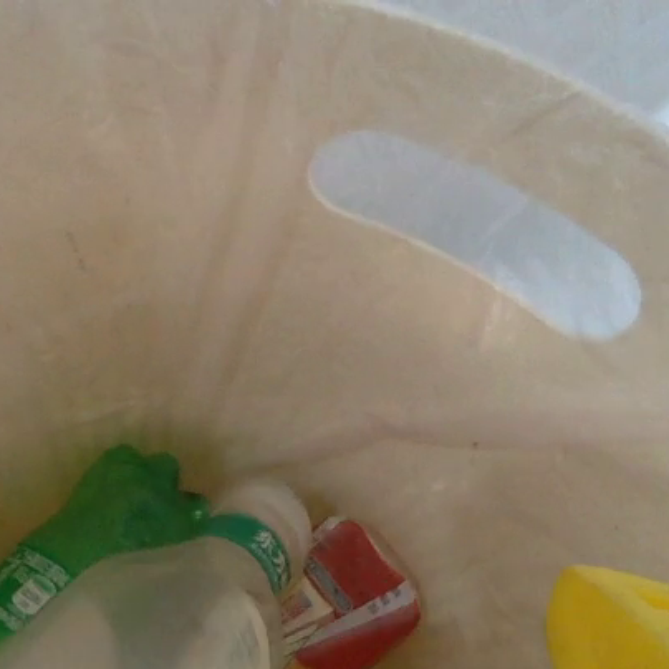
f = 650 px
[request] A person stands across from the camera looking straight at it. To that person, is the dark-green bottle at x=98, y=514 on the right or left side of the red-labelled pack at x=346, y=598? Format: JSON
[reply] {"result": "right"}
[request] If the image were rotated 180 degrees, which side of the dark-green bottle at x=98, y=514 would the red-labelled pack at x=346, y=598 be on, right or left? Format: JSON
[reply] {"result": "left"}
